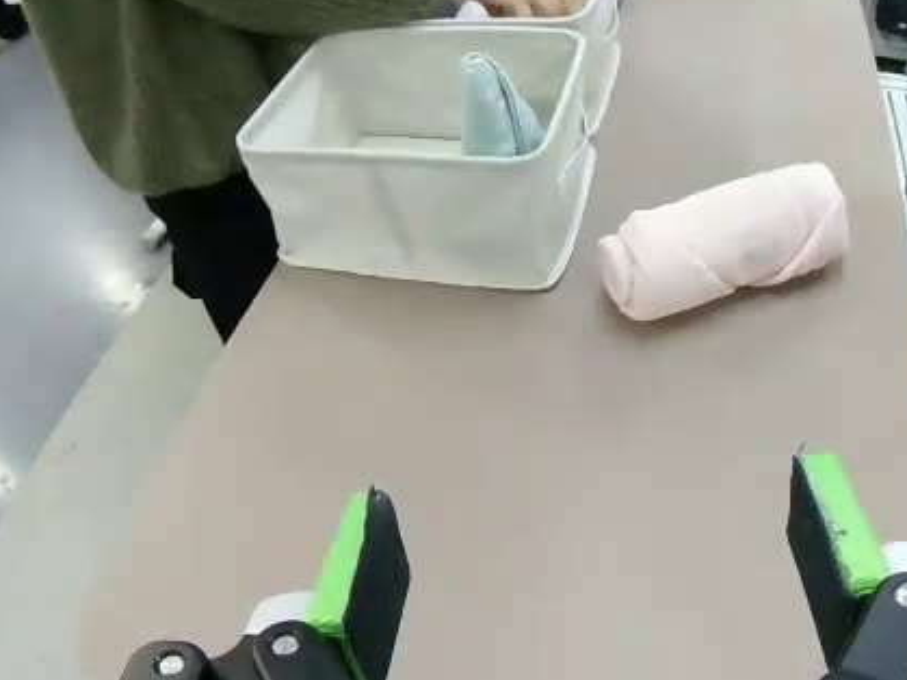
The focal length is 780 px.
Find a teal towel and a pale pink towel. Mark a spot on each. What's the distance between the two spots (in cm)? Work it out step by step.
Teal towel: pixel (501, 122), depth ≈ 60.0 cm
Pale pink towel: pixel (760, 230), depth ≈ 61.4 cm
Gap in the image plane ≈ 22.6 cm
Depth gap = 61.4 - 60.0 = 1.4 cm
Straight-line distance = sqrt(gap in the image plane^2 + depth gap^2) = sqrt(22.6^2 + 1.4^2) = 22.6 cm
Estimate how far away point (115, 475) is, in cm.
163.6
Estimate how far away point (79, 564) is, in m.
1.464
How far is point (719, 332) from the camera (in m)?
0.629
